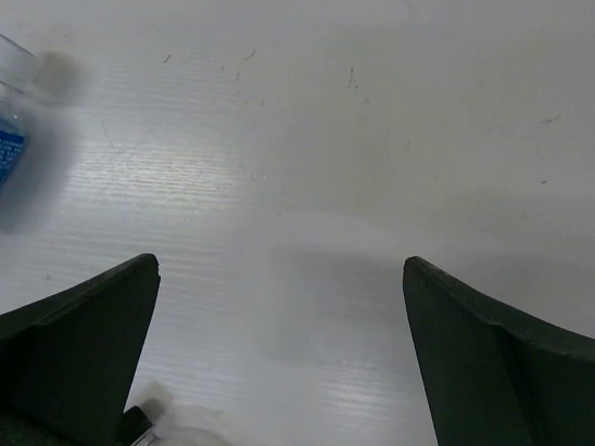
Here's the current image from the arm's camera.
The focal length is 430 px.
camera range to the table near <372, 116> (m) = 0.26
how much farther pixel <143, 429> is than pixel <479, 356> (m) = 0.17
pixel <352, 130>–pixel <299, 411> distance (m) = 0.18
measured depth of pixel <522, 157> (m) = 0.26
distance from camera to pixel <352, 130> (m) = 0.26
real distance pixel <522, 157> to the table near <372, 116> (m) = 0.09
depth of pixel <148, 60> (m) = 0.26
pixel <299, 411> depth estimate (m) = 0.27
